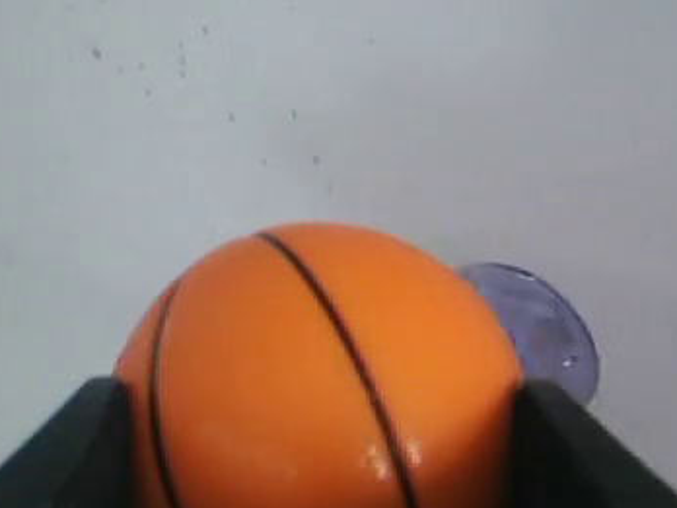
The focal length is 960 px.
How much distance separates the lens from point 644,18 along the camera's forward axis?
0.525 feet

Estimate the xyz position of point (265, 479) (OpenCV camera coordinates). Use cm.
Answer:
(-0.8, 2.4, 10.3)

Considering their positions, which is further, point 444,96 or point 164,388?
point 444,96

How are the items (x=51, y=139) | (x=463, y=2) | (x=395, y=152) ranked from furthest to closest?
(x=51, y=139) → (x=395, y=152) → (x=463, y=2)

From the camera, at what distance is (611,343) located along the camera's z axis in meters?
0.20

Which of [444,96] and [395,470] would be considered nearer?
[395,470]

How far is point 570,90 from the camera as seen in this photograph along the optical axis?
0.578 feet

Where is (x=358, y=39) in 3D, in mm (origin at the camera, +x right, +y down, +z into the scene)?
(4, -46, 205)

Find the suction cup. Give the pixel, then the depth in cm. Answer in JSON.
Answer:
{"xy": [543, 327], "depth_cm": 20.1}

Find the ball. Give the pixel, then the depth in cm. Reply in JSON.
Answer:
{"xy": [320, 452], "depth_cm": 10.3}

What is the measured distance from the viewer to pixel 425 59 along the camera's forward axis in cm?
19.5

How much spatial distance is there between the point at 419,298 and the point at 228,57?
0.453 feet

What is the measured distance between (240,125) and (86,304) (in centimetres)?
13.6

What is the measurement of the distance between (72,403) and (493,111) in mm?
111

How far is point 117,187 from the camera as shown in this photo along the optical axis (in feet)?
0.99

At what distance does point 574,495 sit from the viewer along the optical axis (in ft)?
0.31

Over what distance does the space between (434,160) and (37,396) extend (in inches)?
11.04

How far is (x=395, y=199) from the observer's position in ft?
0.72

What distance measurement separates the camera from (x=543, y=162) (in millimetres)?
188
